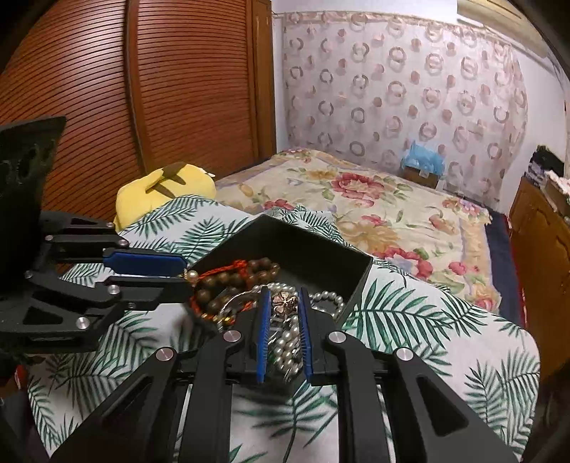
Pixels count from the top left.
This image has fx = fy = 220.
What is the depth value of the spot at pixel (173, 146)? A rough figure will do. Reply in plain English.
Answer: The range from the camera to the spot at pixel (173, 146) is 33 inches.
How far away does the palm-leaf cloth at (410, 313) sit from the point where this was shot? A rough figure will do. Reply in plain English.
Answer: The palm-leaf cloth at (410, 313) is at a depth of 7 inches.
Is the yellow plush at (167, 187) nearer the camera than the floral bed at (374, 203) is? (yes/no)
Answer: Yes
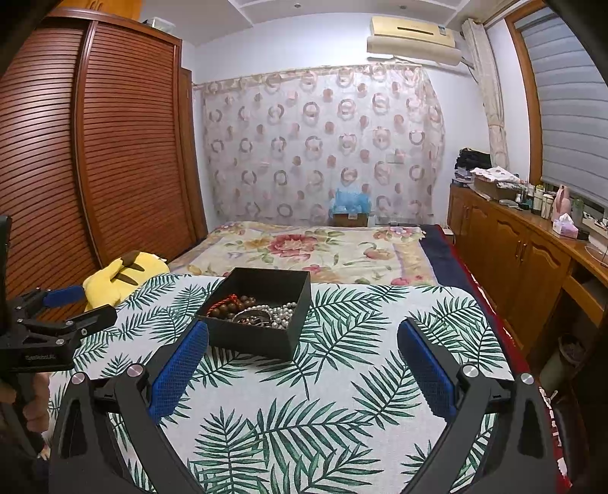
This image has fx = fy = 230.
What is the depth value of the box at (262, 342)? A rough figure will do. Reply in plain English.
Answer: The range from the camera to the box at (262, 342) is 10 inches.
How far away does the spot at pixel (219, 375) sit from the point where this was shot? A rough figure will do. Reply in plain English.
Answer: The spot at pixel (219, 375) is at a depth of 10 inches.
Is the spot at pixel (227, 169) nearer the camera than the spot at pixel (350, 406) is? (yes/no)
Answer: No
